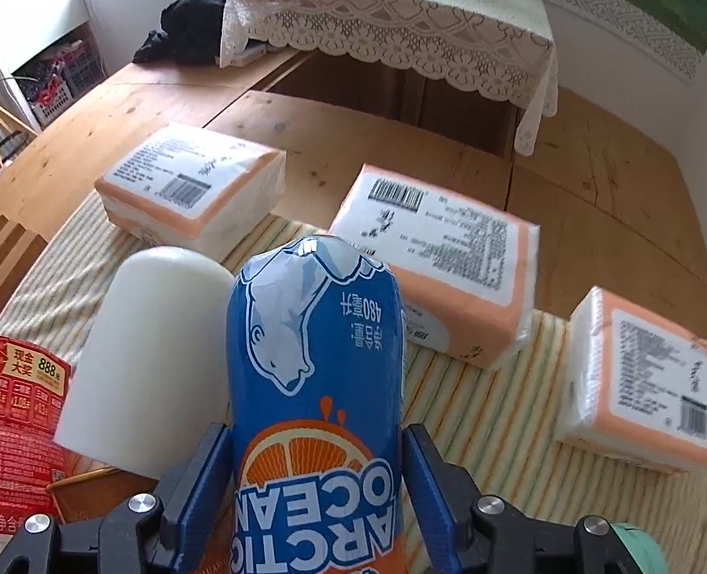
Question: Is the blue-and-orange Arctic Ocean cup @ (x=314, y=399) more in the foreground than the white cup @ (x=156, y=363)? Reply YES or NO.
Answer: YES.

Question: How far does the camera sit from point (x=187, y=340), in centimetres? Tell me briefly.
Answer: The z-distance from the camera to point (x=187, y=340) is 13.1 centimetres.

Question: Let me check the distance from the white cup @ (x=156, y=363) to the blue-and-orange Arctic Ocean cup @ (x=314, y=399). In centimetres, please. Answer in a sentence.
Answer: The 3D distance between the white cup @ (x=156, y=363) and the blue-and-orange Arctic Ocean cup @ (x=314, y=399) comes to 6.7 centimetres.

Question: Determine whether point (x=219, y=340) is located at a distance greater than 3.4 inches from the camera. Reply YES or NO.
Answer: YES.

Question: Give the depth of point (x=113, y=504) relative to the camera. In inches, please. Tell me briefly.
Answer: Point (x=113, y=504) sits 3.6 inches from the camera.

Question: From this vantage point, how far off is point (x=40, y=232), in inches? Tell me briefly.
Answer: Along the camera's viewing axis, point (x=40, y=232) is 23.8 inches out.

